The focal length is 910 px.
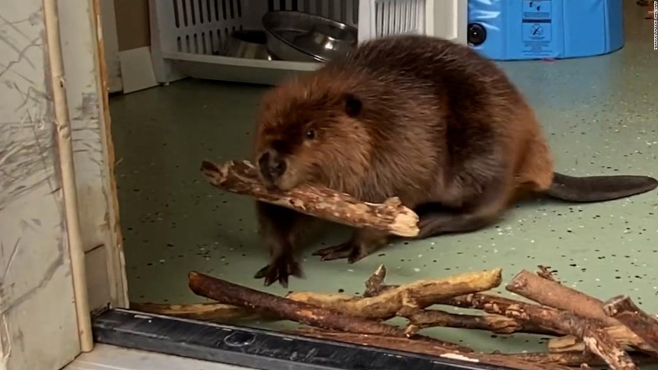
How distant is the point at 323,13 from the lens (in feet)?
10.7

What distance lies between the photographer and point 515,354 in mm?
1100

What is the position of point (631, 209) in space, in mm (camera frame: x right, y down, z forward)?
(570, 47, 1702)

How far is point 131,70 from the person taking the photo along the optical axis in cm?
293

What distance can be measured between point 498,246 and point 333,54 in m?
1.51

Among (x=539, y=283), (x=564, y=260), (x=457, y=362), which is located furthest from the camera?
(x=564, y=260)

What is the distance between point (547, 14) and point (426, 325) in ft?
8.01

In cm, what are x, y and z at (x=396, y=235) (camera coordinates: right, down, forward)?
(11, 9, 153)

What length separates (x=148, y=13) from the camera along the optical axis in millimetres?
2990

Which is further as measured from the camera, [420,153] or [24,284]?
[420,153]

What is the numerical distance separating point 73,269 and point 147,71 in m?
2.03

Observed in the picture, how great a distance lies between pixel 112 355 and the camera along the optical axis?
1055mm

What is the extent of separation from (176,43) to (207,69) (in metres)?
0.14

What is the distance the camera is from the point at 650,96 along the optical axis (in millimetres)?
2674

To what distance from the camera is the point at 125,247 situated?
1.57 m

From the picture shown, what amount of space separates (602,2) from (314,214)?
2.33m

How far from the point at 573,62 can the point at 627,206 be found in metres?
1.70

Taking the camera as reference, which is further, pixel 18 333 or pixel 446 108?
pixel 446 108

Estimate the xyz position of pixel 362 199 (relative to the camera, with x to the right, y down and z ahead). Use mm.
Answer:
(56, 24, 1493)

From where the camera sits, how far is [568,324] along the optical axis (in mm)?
1055

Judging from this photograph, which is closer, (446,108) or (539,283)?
(539,283)

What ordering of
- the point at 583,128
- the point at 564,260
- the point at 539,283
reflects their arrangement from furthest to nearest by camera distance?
the point at 583,128, the point at 564,260, the point at 539,283

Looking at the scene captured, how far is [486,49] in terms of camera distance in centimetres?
344
